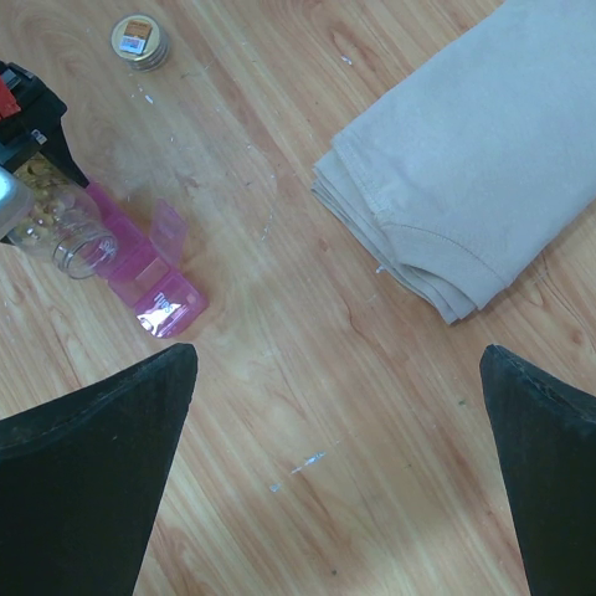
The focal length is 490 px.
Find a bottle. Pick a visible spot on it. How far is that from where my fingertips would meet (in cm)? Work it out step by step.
Where the fingertips would meet: at (336, 358), depth ≈ 14.9 cm
Bottle: at (61, 230), depth ≈ 28.4 cm
Ahead = object depth − fingertip depth = 28.4 − 14.9 = 13.5 cm
Right of the fingertips ≈ -16.9 cm
Down from the fingertips ≈ -5.8 cm
Distance = √(ahead² + right² + down²) = √(13.5² + (-16.9)² + (-5.8)²) = 22.4 cm
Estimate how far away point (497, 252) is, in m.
0.305
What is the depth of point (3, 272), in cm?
34.7
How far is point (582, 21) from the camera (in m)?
0.335
